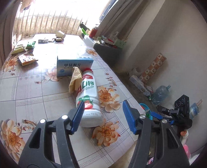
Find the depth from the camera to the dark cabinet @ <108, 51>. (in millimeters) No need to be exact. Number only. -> 1108
